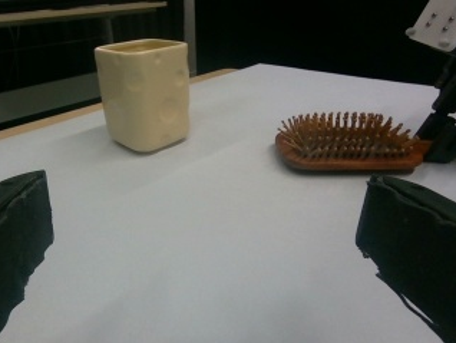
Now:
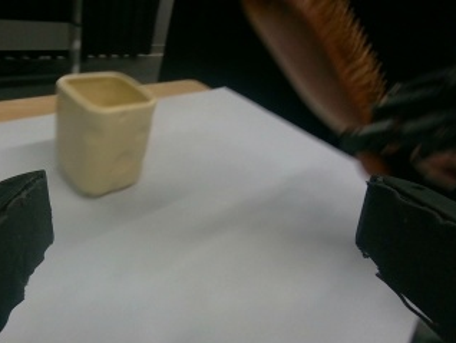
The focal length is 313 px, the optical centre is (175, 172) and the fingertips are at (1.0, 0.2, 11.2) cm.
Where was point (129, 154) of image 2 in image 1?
[173, 101]
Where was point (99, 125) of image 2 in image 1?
[136, 68]
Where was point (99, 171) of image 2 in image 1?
[149, 122]
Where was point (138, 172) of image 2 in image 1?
[187, 126]
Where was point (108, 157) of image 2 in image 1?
[152, 103]
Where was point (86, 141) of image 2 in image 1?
[129, 89]
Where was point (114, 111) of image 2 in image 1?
[147, 52]
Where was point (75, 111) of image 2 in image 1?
[112, 67]
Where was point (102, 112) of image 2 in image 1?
[136, 54]
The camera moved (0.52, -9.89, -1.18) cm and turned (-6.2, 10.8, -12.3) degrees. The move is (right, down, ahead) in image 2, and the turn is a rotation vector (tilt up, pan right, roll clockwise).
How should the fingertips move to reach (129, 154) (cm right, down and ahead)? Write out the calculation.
In image 1: (173, 101)
Lens distortion: small
With the camera's turn undone = (173, 101) rotated by (6.2, -10.8, 12.3) degrees = (132, 58)
Disparity in y = 58 - 154 = -96 px
Pixels from centre = 58 - 172 = -114 px
Depth = (focal length · move down - pixels from centre · move ahead) / disparity = (313 · (-9.89) - (-114) · (-1.18)) / (-96) = (-3095.57 - 134.52) / (-96) = -3230.09 / (-96) = 33.6 cm
Right of the camera = (x - centre x) · depth / focal length = (129 - 175) · 33.6 / 313 = -4.9 cm
Down from the camera = (y - centre y) · depth / focal length = (154 - 172) · 33.6 / 313 = -1.9 cm
From the fingertips = (right, down, depth) - fingertips = (-4.9, -1.9, 33.6) - (1.0, 0.2, 11.2) = (-5.9, -2.1, 22.4) cm
Between the fingers? no
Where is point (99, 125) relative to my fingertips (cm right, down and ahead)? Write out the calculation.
In image 1: (136, 68)
Lens distortion: small
With the camera's turn undone = (136, 68) rotated by (6.2, -10.8, 12.3) degrees = (100, 11)
Disparity in y = 11 - 125 = -114 px
Pixels from centre = 11 - 172 = -161 px
Depth = (focal length · move down - pixels from centre · move ahead) / disparity = (313 · (-9.89) - (-161) · (-1.18)) / (-114) = (-3095.57 - 189.98) / (-114) = -3285.55 / (-114) = 28.8 cm
Right of the camera = (x - centre x) · depth / focal length = (99 - 175) · 28.8 / 313 = -7.0 cm
Down from the camera = (y - centre y) · depth / focal length = (125 - 172) · 28.8 / 313 = -4.3 cm
From the fingertips = (right, down, depth) - fingertips = (-7.0, -4.3, 28.8) - (1.0, 0.2, 11.2) = (-8.0, -4.5, 17.6) cm
Between the fingers? no
